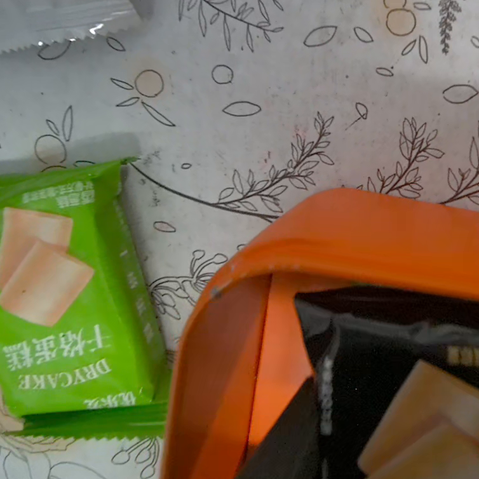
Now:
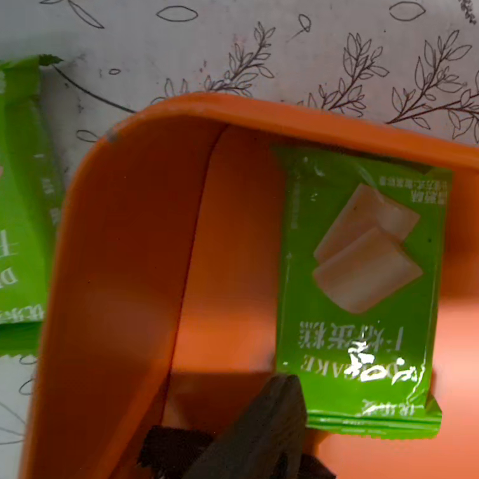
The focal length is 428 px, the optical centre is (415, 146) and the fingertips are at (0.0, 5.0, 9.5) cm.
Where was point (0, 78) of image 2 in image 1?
[89, 188]
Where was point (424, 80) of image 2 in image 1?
out of view
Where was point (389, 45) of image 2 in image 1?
[443, 127]
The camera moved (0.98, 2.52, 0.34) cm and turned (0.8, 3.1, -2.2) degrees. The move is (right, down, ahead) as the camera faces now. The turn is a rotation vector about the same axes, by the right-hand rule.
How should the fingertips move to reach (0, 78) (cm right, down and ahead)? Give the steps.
Same point in image 1: (89, 188)
Lens distortion: small
Without the rotation = (89, 188) rotated by (-0.8, -3.1, 2.2) degrees = (49, 182)
Shift in y = 182 − 78 = 104 px
Pixels from centre = 182 − 146 = 36 px
Depth = (focal length × move down − pixels from centre × move ahead) ÷ shift = (428 × 2.52 − 36 × 0.34) ÷ 104 = (1078.56 − 12.24) ÷ 104 = 1066.32 ÷ 104 = 10.3 cm
Right of the camera ≈ -10.1 cm
Down from the camera ≈ -1.5 cm
Offset = (right, down, depth) − fingertips = (-10.1, -1.5, 10.3) − (0.0, 5.0, 9.5) = (-10.1, -6.5, 0.8) cm
Between the fingers? no
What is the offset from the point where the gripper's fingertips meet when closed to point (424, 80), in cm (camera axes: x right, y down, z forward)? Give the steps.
Same point in image 1: out of view, so can't triangulate
Estimated depth ≈ 13.0 cm
Right of the camera = (x − centre x) × depth ÷ focal length = (424 − 415) × 13.0 ÷ 428 = 0.3 cm
Down from the camera = (y − centre y) × depth ÷ focal length = (80 − 146) × 13.0 ÷ 428 = -2.0 cm
Offset = (right, down, depth) − fingertips = (0.3, -2.0, 13.0) − (0.0, 5.0, 9.5) = (0.3, -7.0, 3.5) cm
Between the fingers? no
